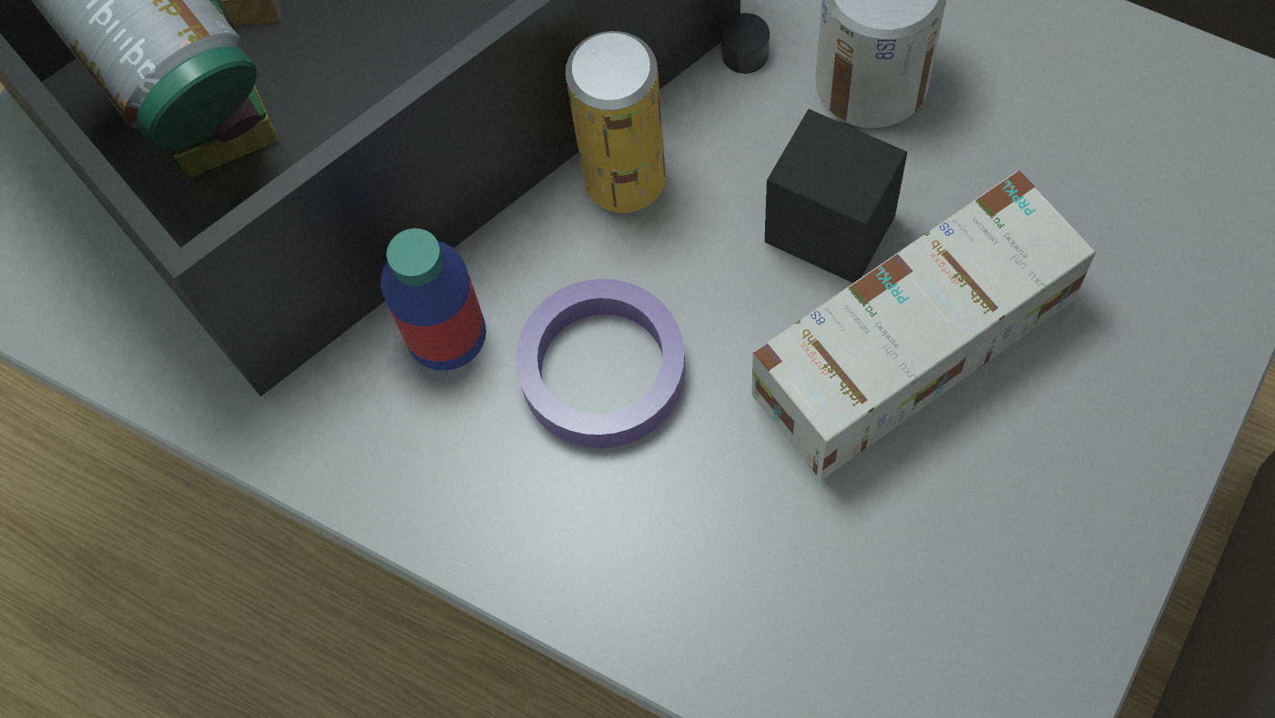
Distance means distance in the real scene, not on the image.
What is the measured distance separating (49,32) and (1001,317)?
0.645 meters

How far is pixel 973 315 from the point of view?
938 mm

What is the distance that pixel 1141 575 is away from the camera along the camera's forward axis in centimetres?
94.4

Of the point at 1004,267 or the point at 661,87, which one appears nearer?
the point at 1004,267

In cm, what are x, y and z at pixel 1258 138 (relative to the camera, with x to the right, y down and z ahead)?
(39.7, -14.1, 104.9)

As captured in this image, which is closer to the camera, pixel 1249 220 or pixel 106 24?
pixel 106 24

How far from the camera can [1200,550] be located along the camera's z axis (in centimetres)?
157.0

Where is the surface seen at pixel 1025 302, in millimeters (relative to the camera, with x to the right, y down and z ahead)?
(223, -32, 941)

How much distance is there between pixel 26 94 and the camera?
91.1cm

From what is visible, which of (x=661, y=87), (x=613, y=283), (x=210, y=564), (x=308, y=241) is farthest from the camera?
(x=210, y=564)

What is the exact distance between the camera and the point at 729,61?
1.082 metres

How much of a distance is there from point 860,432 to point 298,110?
0.437 meters

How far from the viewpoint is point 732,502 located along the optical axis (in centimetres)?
97.4

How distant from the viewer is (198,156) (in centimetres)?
105.9

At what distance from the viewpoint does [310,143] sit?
108.3 centimetres

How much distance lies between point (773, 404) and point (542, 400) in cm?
13.8

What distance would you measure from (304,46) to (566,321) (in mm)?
278
